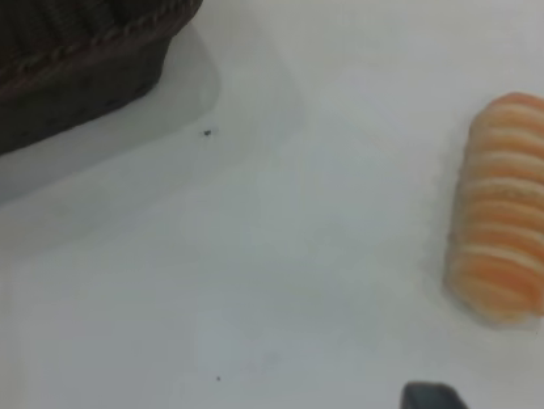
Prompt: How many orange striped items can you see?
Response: You can see one orange striped item.

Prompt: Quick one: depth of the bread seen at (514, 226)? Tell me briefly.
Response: It's 17.4 inches away.

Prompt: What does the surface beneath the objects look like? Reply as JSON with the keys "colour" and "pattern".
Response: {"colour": "white", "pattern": "plain"}

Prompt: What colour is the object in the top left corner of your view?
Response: The object in the top left corner is dark brown.

